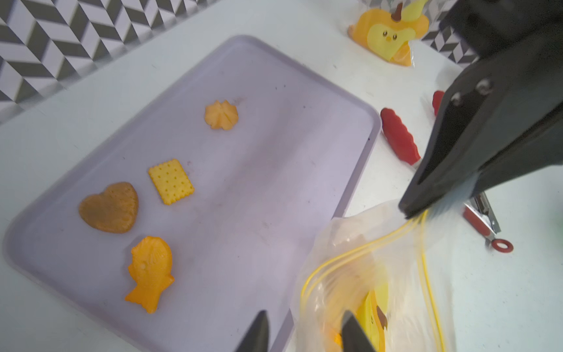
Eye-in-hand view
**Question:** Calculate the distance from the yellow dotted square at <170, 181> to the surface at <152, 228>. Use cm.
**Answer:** Approximately 5.3cm.

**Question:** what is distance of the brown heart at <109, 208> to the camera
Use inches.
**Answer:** Looks like 9.5in.

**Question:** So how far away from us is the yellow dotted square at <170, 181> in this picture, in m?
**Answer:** 0.267m, roughly.

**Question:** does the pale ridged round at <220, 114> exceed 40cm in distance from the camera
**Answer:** no

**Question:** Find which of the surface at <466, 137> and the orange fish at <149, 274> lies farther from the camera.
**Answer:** It's the orange fish at <149, 274>.

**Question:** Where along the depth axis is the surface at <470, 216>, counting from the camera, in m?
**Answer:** That's 0.304m.

